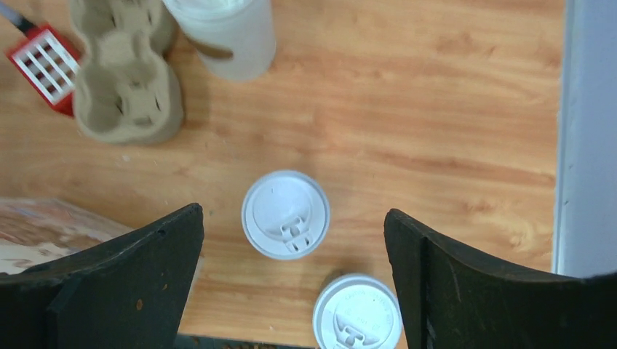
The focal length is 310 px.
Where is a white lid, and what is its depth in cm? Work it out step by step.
Position in the image: (286, 206)
Endpoints: (286, 170), (286, 259)
Size in the image = 259 - 170 = 89 px
True size: about 8.6 cm
Depth = focal length * true size / size in the image = 310 * 8.6 / 89 = 30.0 cm
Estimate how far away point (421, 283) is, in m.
0.100
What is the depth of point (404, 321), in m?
0.118
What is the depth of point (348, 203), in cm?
41.3
